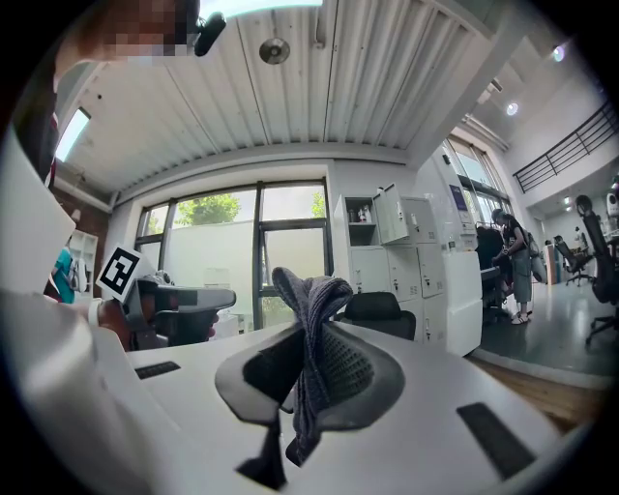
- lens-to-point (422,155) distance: 1.59 m
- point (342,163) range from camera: 1.85 m
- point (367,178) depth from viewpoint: 1.82 m
